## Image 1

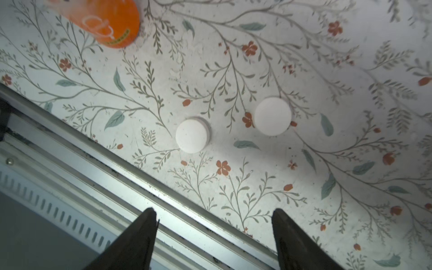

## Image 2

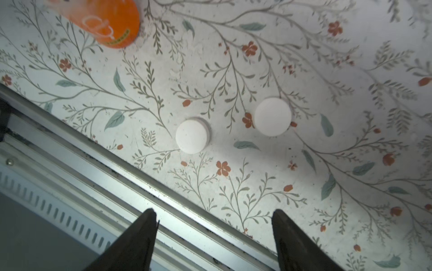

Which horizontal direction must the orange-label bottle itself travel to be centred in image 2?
right

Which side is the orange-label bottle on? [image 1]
left

